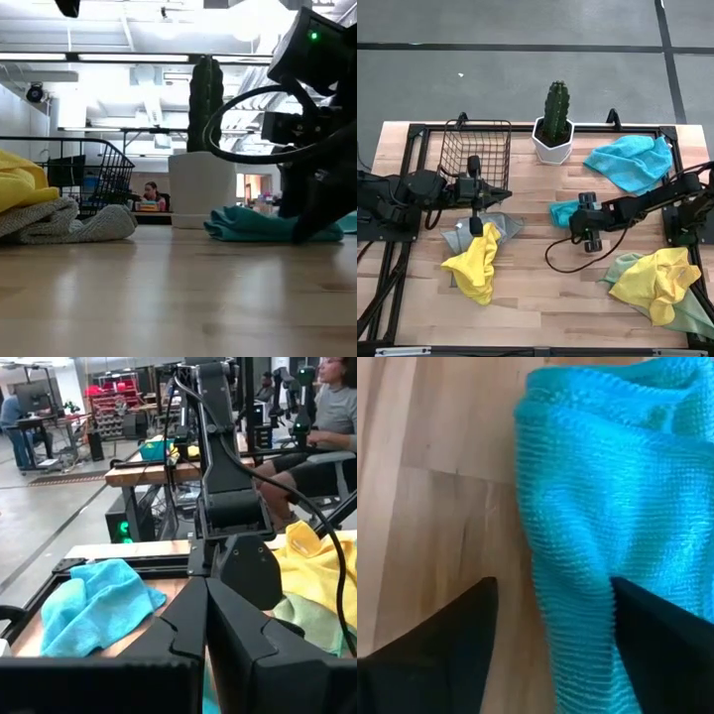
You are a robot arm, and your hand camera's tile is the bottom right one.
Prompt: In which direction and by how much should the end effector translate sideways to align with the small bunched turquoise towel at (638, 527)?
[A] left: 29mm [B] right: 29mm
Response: B

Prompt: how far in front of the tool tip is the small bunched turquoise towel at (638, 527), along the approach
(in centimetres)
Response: 1.0cm

